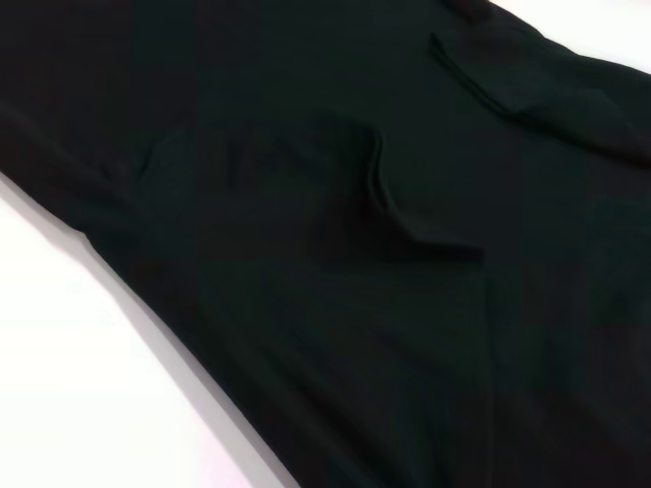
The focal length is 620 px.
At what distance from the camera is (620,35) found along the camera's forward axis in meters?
0.569

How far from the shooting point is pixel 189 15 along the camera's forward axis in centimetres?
44.0

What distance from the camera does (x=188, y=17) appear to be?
0.439 m

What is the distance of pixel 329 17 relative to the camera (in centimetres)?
47.6

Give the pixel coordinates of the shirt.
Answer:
(387,264)

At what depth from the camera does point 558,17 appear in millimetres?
573
